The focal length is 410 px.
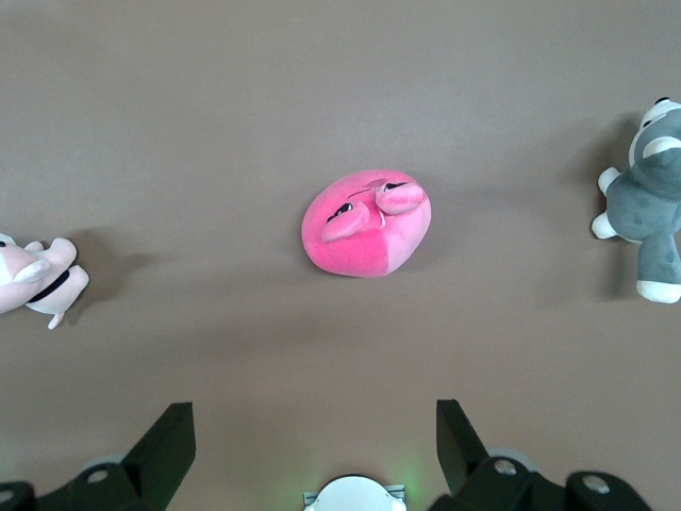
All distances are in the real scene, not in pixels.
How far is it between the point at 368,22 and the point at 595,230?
1.583ft

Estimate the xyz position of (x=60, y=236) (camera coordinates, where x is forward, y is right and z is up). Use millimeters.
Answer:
(679, -471, 34)

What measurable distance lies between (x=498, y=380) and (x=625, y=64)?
0.54 meters

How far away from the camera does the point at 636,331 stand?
2.254ft

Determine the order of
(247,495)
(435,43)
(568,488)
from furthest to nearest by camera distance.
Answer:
1. (247,495)
2. (435,43)
3. (568,488)

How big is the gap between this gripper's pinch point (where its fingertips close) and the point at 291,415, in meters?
0.61

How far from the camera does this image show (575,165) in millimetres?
647

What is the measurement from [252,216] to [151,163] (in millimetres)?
183

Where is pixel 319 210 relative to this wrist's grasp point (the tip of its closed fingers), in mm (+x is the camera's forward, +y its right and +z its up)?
(403, -21, 124)

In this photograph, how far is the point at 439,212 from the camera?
2.177ft

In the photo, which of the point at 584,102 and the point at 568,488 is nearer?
the point at 568,488

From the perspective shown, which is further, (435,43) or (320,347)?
(320,347)

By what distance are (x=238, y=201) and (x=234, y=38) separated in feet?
0.82

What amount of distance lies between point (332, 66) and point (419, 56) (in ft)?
0.44

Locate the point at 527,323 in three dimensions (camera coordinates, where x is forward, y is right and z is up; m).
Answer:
(0.689, 0.309, -0.111)

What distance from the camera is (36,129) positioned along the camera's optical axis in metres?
0.65

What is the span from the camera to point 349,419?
2.370ft

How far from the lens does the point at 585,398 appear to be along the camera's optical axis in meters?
0.71

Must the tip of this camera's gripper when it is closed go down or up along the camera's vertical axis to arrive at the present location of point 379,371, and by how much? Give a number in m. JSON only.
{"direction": "down", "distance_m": 0.136}

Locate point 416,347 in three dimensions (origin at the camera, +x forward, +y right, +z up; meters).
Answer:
(0.700, 0.125, -0.153)

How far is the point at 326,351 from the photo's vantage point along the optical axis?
70.4 centimetres

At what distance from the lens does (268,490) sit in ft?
2.45

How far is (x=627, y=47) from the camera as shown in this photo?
618mm

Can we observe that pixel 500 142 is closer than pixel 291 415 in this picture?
Yes

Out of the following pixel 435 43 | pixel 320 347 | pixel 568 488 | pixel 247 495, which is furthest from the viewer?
pixel 247 495

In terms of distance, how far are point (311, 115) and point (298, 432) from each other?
54.1 centimetres

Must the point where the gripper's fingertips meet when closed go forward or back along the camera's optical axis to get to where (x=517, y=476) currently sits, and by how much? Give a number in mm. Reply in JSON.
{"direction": "back", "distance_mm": 64}
